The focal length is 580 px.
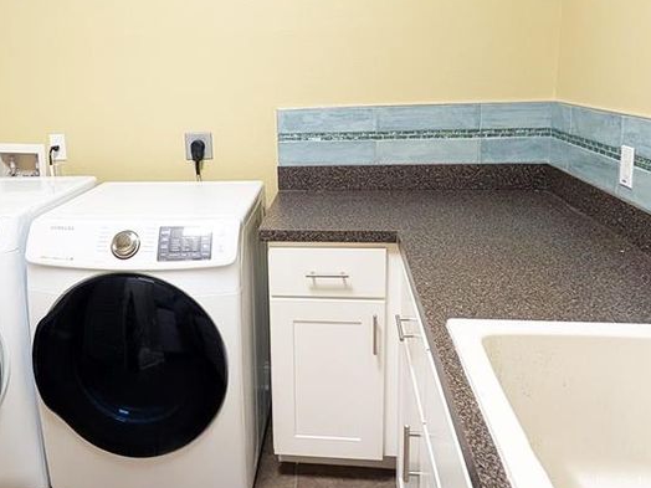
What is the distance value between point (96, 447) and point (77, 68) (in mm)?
1343

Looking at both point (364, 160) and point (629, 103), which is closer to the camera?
point (629, 103)

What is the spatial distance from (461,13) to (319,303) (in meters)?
1.11

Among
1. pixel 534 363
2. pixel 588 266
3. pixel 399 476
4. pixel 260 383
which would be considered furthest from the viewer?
pixel 260 383

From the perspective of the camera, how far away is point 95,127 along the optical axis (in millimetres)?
2127

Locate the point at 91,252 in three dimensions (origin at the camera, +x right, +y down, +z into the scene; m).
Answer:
(-0.64, 0.02, 1.52)

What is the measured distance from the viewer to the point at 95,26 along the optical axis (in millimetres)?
2021

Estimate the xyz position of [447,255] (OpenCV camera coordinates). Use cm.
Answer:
(29, 2, 145)

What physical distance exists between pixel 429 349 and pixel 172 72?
1499mm

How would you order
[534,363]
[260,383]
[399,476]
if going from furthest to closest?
1. [260,383]
2. [399,476]
3. [534,363]

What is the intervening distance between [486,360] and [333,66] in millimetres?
1389

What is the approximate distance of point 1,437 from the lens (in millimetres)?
1706

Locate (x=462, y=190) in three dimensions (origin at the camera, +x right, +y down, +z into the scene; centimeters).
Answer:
(47, -20, 213)

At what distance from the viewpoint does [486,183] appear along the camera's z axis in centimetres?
213

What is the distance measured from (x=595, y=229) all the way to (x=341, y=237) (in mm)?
684

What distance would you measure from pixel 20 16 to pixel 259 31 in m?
0.92

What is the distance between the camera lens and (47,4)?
2003mm

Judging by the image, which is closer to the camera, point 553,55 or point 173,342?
point 173,342

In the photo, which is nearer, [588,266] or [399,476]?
[588,266]

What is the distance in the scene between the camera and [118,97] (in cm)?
209

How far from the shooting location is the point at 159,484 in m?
1.76

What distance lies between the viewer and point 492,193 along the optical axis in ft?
6.91

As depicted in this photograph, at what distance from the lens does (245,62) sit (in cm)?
205
